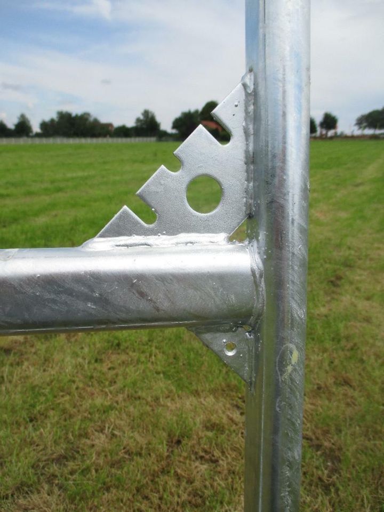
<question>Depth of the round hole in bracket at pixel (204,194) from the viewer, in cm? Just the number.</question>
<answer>51.1</answer>
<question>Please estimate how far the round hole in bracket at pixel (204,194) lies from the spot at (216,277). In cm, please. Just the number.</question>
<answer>37.3</answer>
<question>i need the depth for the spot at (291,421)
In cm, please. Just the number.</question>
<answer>14.6</answer>
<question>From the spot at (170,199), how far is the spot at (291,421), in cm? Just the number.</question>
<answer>5.8</answer>
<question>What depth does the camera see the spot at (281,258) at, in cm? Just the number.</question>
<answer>14.3</answer>
